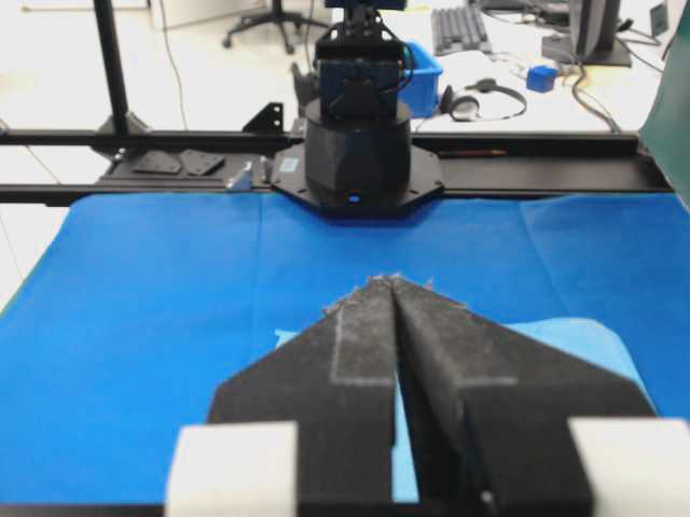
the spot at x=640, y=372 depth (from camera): 57.4 centimeters
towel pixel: x=577, y=339
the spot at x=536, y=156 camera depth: 94.8 centimeters
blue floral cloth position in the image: can't see any blue floral cloth
